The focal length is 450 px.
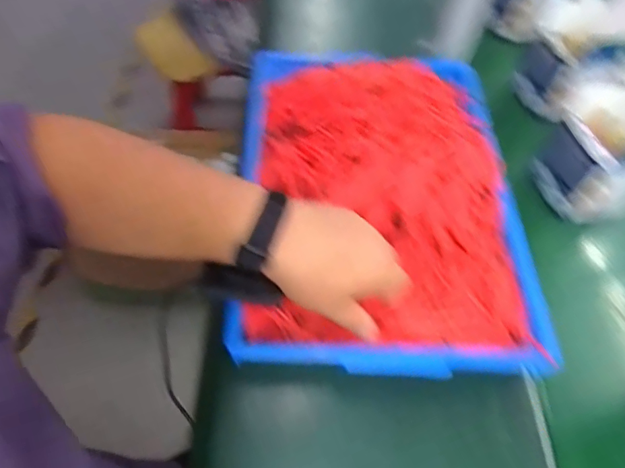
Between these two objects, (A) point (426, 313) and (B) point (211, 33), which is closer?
(A) point (426, 313)

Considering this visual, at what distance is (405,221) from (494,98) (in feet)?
1.121

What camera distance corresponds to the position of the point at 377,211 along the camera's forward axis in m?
0.458

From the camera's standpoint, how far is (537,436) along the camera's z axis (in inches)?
16.00

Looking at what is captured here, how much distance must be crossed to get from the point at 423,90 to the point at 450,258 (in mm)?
228

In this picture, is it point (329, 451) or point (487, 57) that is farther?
point (487, 57)

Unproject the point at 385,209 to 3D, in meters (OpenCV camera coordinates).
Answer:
(0.074, -0.025, 0.459)

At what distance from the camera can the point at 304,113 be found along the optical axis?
0.517 m

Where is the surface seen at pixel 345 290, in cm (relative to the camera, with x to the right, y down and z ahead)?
(2.5, 4.5, 35.6)

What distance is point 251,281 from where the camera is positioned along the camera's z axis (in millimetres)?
353

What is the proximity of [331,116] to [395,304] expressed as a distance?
0.223 m

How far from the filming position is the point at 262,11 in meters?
1.149

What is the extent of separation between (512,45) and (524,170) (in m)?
0.269

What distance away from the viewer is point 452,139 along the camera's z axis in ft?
1.688

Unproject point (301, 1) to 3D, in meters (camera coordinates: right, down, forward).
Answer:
(-0.029, -0.595, 1.154)

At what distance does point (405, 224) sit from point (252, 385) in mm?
222

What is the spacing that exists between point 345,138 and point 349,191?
0.211 feet

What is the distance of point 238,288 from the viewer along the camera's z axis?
14.34 inches

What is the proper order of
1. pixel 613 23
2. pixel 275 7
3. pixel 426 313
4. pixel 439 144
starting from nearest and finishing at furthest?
pixel 426 313 < pixel 439 144 < pixel 613 23 < pixel 275 7

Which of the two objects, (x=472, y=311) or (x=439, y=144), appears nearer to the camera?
(x=472, y=311)

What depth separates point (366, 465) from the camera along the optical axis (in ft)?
1.441

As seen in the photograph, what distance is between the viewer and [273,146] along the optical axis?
0.511 metres

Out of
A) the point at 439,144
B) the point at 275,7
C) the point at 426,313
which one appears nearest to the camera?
the point at 426,313
